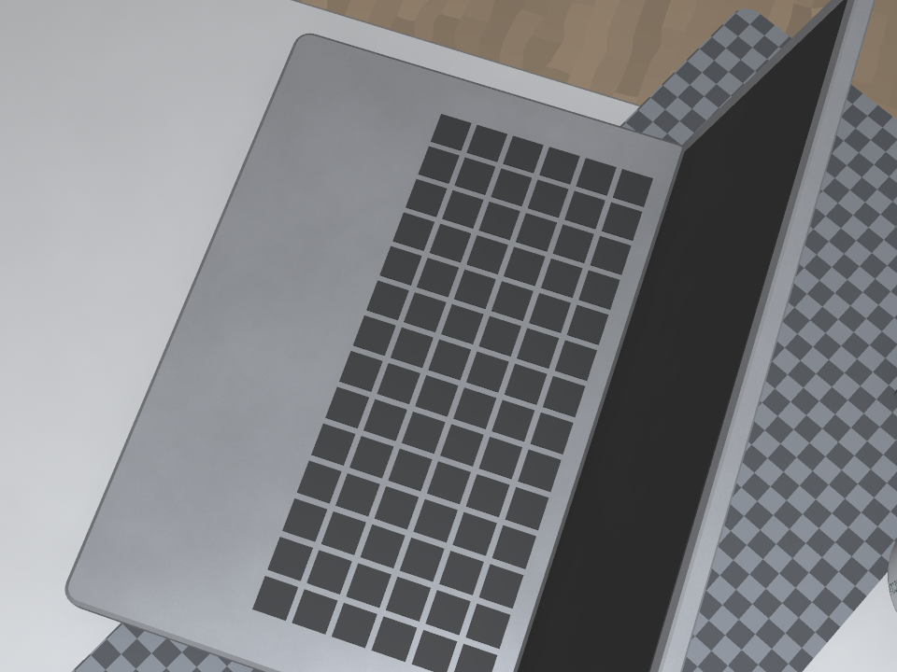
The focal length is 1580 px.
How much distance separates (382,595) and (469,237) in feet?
0.59

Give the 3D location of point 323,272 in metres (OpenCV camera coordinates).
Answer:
(-0.061, -0.031, 0.767)

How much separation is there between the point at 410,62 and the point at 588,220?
131 mm

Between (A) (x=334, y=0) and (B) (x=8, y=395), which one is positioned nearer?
(B) (x=8, y=395)

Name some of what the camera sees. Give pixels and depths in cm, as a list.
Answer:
- laptop (466, 373): 75.0 cm

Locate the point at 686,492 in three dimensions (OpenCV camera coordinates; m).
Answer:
(0.085, 0.056, 0.567)

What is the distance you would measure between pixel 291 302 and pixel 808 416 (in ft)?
0.83

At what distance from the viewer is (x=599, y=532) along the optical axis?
656mm

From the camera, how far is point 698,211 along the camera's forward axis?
70.7 centimetres

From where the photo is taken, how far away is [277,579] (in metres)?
0.72

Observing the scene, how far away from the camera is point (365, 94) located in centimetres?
79.9

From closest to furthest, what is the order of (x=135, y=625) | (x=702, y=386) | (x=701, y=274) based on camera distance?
(x=702, y=386) < (x=701, y=274) < (x=135, y=625)

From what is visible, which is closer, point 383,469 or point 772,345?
point 772,345

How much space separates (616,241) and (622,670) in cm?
27.1

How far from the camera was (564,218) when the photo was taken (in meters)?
0.78

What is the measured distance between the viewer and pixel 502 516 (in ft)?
2.38

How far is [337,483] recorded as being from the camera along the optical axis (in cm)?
73.2

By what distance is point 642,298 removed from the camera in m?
0.74
